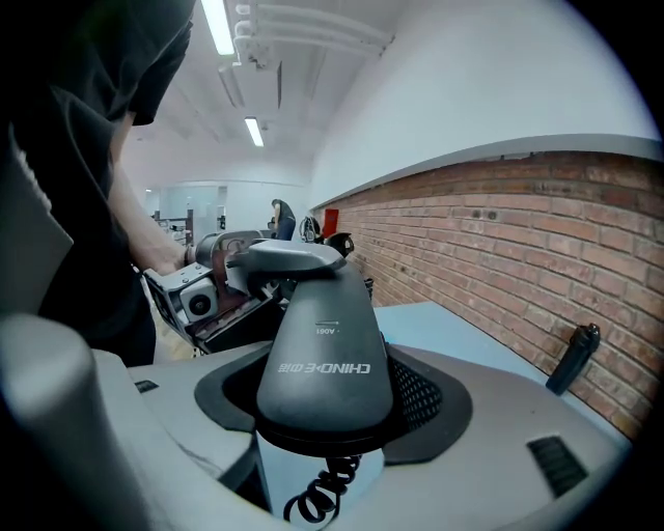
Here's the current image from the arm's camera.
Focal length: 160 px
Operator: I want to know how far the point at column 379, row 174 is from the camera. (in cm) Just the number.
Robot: 95.6
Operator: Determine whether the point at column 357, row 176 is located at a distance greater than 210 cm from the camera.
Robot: No.
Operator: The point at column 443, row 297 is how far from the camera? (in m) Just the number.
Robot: 0.641
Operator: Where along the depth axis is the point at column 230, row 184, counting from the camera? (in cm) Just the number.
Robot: 341.9
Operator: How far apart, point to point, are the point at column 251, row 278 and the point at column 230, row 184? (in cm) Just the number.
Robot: 465.8
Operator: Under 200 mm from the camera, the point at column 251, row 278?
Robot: Yes.
